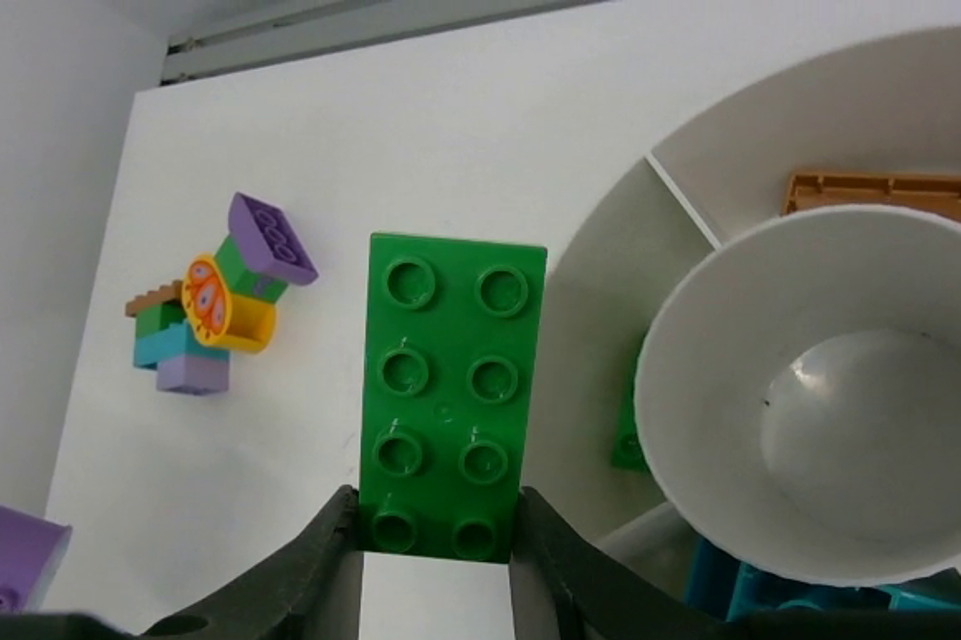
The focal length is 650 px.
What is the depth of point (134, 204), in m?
0.530
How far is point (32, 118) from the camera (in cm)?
56.0
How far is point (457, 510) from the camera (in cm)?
12.7
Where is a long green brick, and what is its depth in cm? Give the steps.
Pixel: (455, 305)
Opposite edges: (433, 557), (459, 242)
Span in pixels = sqrt((459 - 433)^2 + (557 - 242)^2) = 316 px
Real span: about 6.1 cm
Distance = focal length * real span / span in pixels = 650 * 6.1 / 316 = 12.5 cm
